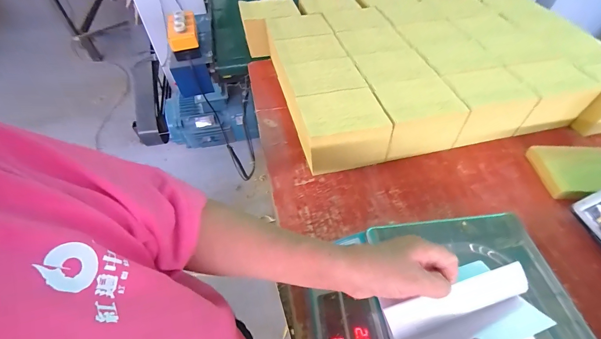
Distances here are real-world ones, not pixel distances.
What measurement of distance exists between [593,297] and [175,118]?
148.8cm

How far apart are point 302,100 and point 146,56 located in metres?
1.24

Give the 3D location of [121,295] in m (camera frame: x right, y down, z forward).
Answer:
(-0.119, 0.083, 0.190)

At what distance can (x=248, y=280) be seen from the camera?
116.0 cm

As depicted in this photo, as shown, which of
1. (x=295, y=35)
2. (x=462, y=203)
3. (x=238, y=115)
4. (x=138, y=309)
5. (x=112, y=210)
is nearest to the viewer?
(x=138, y=309)

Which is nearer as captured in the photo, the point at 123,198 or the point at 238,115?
the point at 123,198

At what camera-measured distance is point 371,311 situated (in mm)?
365

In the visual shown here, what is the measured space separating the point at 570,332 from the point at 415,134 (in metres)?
0.36

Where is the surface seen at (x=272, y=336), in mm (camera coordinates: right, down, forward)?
(-110, 660, 1137)

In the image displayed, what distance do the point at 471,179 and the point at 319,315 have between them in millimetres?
419

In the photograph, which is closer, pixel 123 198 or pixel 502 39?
pixel 123 198

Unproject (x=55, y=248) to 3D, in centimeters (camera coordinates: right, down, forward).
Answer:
(-14.2, 4.6, 16.6)

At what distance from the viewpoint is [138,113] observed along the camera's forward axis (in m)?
1.80

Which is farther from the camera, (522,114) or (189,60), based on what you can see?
(189,60)

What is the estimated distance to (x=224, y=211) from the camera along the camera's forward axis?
33.7 centimetres

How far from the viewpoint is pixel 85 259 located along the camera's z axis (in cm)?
17.8

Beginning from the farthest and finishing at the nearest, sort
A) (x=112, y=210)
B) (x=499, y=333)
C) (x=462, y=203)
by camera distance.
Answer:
1. (x=462, y=203)
2. (x=499, y=333)
3. (x=112, y=210)

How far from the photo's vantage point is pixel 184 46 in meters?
0.76

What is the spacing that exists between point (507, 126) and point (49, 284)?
0.78m

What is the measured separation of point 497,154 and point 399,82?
0.894 ft

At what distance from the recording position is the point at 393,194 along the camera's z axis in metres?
0.57

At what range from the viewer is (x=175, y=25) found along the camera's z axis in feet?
2.50

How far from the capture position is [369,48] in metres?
0.68
